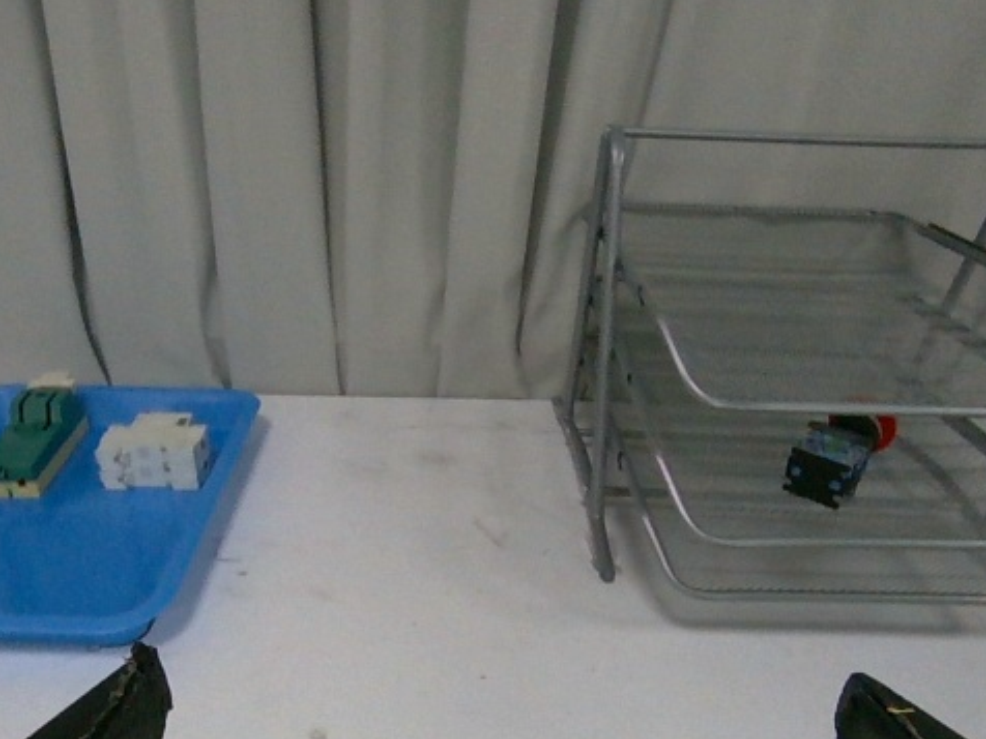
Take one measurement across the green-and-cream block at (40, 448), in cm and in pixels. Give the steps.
Actual span ≈ 5.2 cm
Edges: (7, 428), (65, 464)
Span in pixels = √((65 - 7)² + (464 - 428)²) = 68 px
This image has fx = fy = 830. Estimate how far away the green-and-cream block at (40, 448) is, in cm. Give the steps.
Distance = focal length · actual span / span in pixels = 830 · 5.2 / 68 = 63.5 cm
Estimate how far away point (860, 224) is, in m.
0.664
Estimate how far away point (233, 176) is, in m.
0.639
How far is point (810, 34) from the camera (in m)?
0.595
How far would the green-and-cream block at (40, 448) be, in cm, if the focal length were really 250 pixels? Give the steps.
Distance = focal length · actual span / span in pixels = 250 · 5.2 / 68 = 19.1 cm
